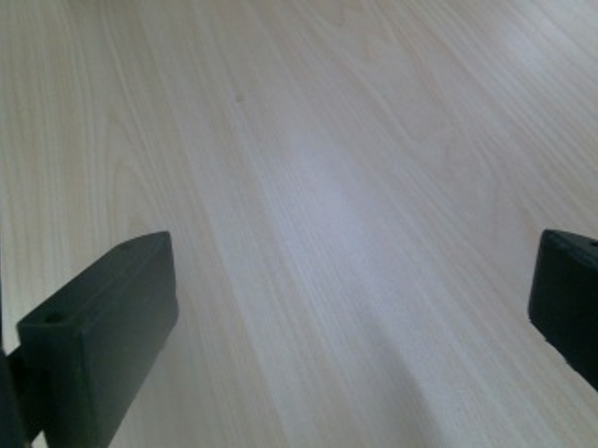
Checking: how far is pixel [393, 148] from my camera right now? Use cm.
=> 22.8 centimeters
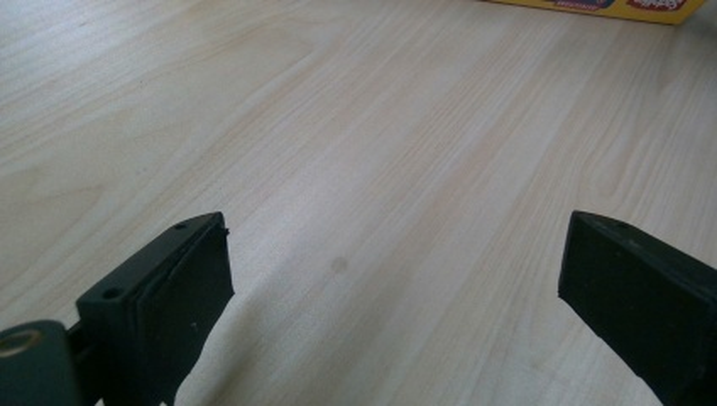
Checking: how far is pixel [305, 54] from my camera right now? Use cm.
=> 18.1 centimeters
